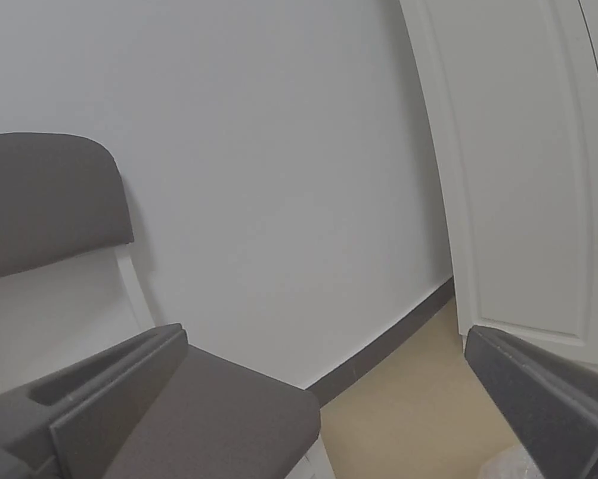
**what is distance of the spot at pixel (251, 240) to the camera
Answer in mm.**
approximately 679 mm

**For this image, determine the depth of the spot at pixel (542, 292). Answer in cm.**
approximately 58.4 cm

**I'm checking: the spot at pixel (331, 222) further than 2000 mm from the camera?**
nope

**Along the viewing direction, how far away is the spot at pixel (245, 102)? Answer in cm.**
approximately 63.1 cm

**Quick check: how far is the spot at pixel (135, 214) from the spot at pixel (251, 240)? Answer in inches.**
approximately 9.8 in

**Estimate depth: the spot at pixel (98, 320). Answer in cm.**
approximately 51.1 cm

